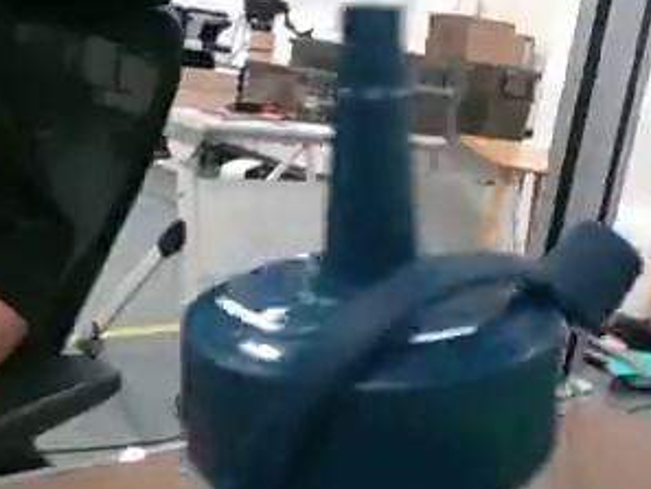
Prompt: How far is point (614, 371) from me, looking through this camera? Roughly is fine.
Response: I'd say 281 cm.

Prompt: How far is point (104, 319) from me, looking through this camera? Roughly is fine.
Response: I'd say 254 cm.

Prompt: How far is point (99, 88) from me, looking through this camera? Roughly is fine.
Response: I'd say 80 cm.

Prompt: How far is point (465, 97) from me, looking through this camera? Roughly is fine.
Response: I'd say 267 cm.

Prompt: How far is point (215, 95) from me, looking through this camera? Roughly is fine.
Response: I'd say 224 cm.

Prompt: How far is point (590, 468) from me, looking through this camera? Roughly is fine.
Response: I'd say 44 cm.

